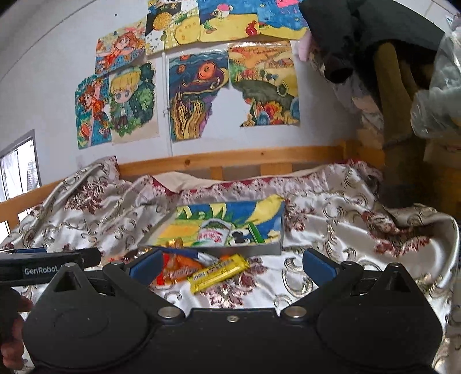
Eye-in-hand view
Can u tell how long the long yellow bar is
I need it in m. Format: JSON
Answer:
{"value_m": 0.110}
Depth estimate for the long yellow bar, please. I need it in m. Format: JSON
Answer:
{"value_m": 0.357}
